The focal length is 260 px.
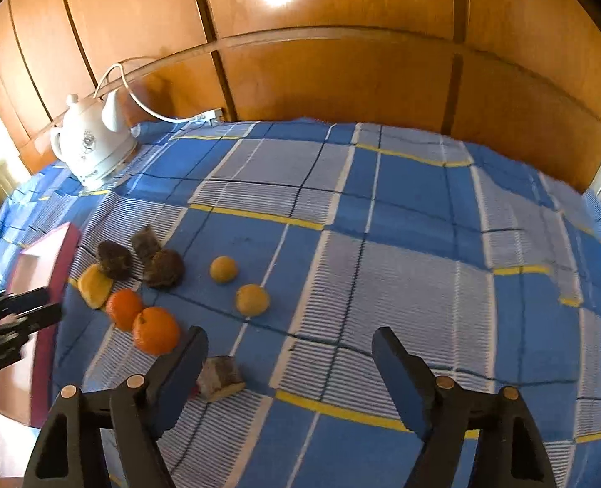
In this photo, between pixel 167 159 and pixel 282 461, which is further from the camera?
pixel 167 159

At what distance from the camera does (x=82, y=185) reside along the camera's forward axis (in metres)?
0.380

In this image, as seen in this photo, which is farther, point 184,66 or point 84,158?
point 184,66

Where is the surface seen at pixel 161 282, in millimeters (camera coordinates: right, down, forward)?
(-130, 34, 213)

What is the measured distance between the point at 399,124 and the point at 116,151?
0.513 meters

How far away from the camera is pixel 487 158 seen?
308mm

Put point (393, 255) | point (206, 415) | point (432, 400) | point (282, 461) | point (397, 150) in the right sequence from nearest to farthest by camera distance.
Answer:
point (432, 400) < point (282, 461) < point (206, 415) < point (393, 255) < point (397, 150)

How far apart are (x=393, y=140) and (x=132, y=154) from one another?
1.571 feet

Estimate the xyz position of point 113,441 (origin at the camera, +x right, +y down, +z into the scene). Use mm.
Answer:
(-156, 164, 121)

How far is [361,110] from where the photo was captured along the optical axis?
379 mm

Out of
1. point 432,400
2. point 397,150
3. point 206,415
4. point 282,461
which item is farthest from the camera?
point 397,150

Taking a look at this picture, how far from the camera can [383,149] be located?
0.326 metres

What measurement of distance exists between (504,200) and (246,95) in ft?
1.453

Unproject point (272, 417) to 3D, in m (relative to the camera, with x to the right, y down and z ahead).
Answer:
(-0.019, 0.122, 0.150)

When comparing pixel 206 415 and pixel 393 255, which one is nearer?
pixel 206 415

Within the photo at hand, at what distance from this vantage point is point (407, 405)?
69 millimetres

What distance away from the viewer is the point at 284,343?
18.7 centimetres

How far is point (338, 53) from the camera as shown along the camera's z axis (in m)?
0.309

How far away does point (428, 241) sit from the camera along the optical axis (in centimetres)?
23.0

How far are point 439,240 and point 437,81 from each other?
264 millimetres

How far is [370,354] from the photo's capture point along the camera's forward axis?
17.2 centimetres

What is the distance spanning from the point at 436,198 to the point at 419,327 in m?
0.159
